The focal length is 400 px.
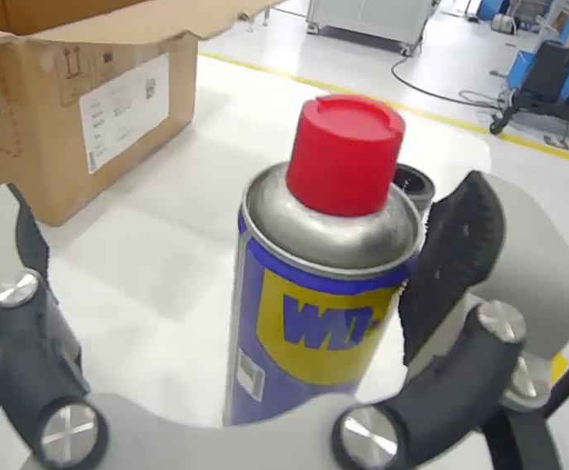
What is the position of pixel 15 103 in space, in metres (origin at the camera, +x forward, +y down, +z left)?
(0.242, -0.088, 0.185)

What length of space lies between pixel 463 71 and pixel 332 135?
11.886 ft

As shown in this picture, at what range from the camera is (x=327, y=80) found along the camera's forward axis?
257.8cm

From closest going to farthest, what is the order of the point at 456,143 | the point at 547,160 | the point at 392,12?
1. the point at 456,143
2. the point at 547,160
3. the point at 392,12

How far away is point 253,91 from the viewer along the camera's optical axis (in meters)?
0.571

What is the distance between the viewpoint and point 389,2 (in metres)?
3.037

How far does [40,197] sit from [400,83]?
2.829m

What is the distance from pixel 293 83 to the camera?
616 millimetres

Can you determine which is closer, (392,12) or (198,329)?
(198,329)

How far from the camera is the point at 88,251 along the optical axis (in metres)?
0.309

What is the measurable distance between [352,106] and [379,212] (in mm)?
31

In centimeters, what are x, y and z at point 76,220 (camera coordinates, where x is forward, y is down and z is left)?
(33.0, -1.1, 18.1)

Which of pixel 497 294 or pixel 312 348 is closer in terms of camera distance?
pixel 497 294

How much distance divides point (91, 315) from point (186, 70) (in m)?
0.279

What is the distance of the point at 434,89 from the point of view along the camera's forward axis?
2729 mm

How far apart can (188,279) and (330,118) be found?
229 mm

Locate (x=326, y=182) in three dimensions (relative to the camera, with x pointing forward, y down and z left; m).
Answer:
(0.109, -0.014, -0.011)

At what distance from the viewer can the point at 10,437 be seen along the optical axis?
0.212 metres

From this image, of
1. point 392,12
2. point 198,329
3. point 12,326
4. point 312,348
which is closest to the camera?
point 12,326

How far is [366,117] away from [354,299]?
0.170 feet

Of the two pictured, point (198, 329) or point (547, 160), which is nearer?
point (198, 329)

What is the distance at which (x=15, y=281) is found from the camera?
0.267 feet

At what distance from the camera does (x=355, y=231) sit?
114mm
